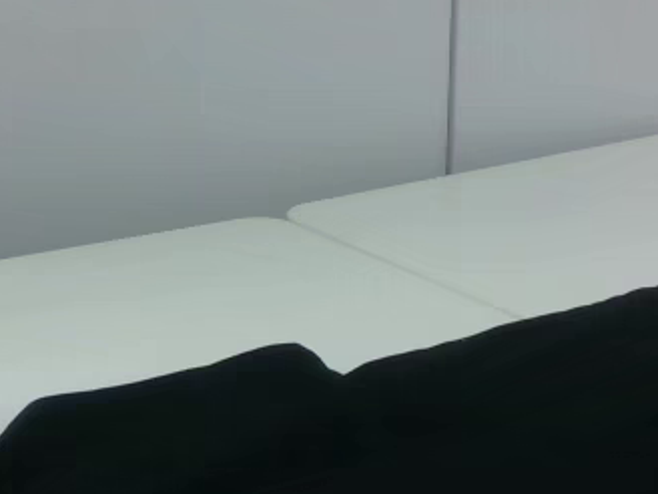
### The white panelled wall at x=205, y=25 — depth? Use centimetres. Roughly is fine.
89 centimetres

### What distance separates the white panelled wall at x=205, y=25 from the spot at pixel x=382, y=488? Use centimetres. Roughly is fine.
51 centimetres

### What's the camera depth reading for the spot at pixel x=127, y=77? Use centimetres. Roughly is fine.
88 centimetres

### How far from the camera would you say the spot at pixel x=382, y=488 is? Use centimetres. Roughly is fine.
47 centimetres

### how far away is the spot at pixel x=498, y=163 from the camera in this shot
Use centimetres. Roughly is fine.
103 centimetres

### What is the distance between the camera and the spot at pixel x=426, y=203? Use centimetres. Roughly is fine.
89 centimetres

